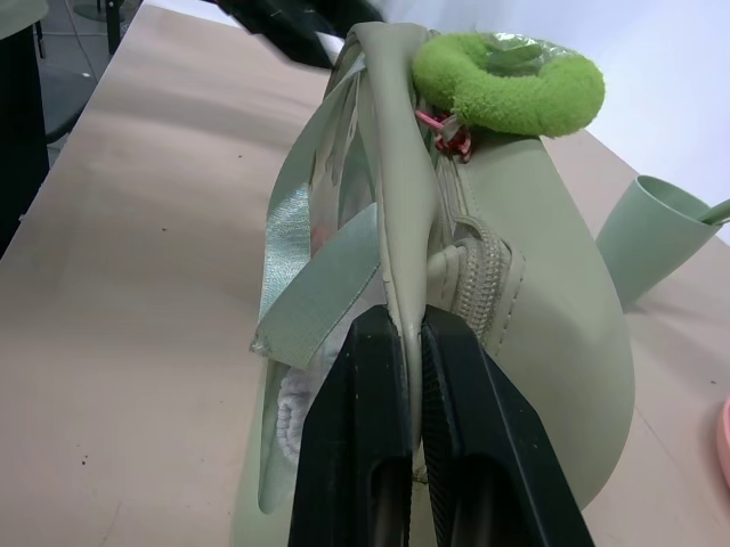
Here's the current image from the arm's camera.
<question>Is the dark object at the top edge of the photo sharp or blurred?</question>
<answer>The dark object at the top edge is blurred.</answer>
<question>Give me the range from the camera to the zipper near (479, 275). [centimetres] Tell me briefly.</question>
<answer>Estimated at 10.3 cm.</answer>
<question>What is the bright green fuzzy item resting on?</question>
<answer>The pale green bag</answer>
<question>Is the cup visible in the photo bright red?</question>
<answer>No, the cup is pale green.</answer>
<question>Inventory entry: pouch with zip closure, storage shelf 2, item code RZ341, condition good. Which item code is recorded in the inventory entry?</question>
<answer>RZ341</answer>
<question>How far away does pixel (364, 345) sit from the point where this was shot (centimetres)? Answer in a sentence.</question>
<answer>The camera is 7.4 cm from pixel (364, 345).</answer>
